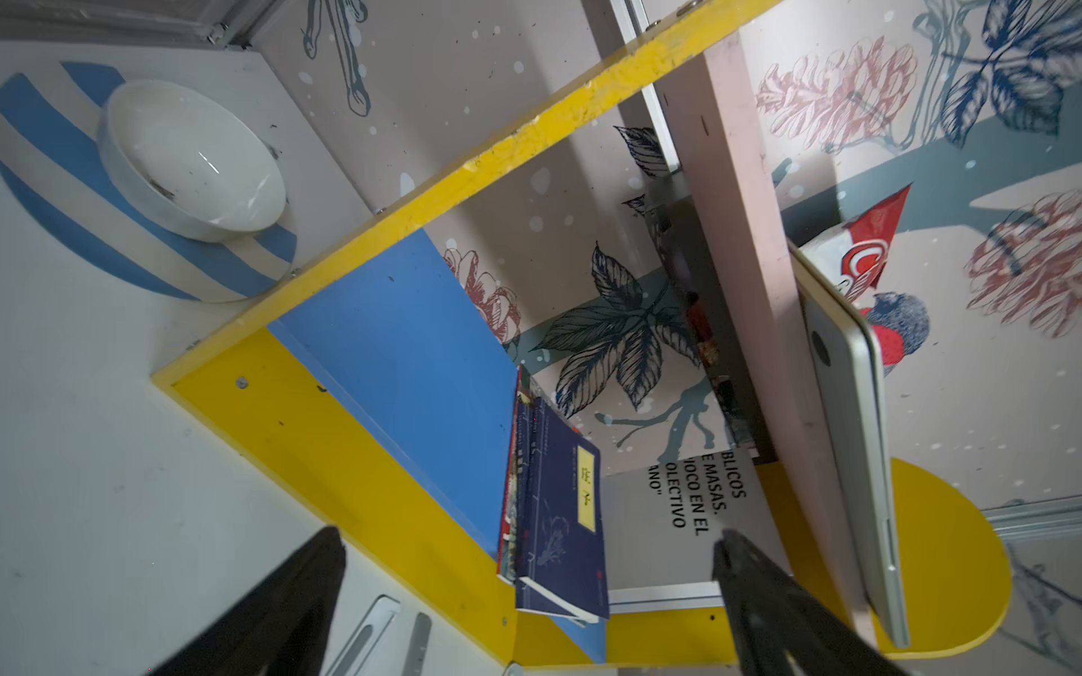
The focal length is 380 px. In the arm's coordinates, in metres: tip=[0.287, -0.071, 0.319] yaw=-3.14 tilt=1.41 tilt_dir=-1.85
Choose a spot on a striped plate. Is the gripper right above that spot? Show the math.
Striped plate: pixel (99, 223)
Spot straight below the gripper: (43, 646)
Error right in the image ≈ -0.126 m (measured parallel to the ground, though from here the point appears right of the landing spot)
Error up in the image ≈ 0.221 m
Image right, in the arm's axes = (cos(yaw), sin(yaw)) = (cos(-3.14), sin(-3.14)) = (-1.000, -0.002)
Image up, in the arm's axes = (-sin(yaw), cos(yaw)) = (0.002, -1.000)
Move = error right × image right + error up × image up = -0.126 × (-1.000, -0.002) + 0.221 × (0.002, -1.000) = (0.126, -0.221) m
New position = tip + move = (0.287, -0.071) + (0.126, -0.221) = (0.413, -0.292) m
Length of the move = √(0.126² + (-0.221)²) = 0.254 m
Lined up (within 0.02 m)? 0.254 ≥ 0.02, so no
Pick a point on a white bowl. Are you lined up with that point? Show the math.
White bowl: pixel (189, 165)
Spot straight below the gripper: (43, 646)
Error right in the image ≈ -0.121 m (measured parallel to the ground, though from here the point appears right of the landing spot)
Error up in the image ≈ 0.304 m
Image right, in the arm's axes = (cos(yaw), sin(yaw)) = (cos(-3.14), sin(-3.14)) = (-1.000, -0.002)
Image up, in the arm's axes = (-sin(yaw), cos(yaw)) = (0.002, -1.000)
Move = error right × image right + error up × image up = -0.121 × (-1.000, -0.002) + 0.304 × (0.002, -1.000) = (0.122, -0.304) m
New position = tip + move = (0.287, -0.071) + (0.122, -0.304) = (0.409, -0.375) m
Length of the move = √(0.122² + (-0.304)²) = 0.328 m
Lined up (within 0.02 m)? 0.328 ≥ 0.02, so no
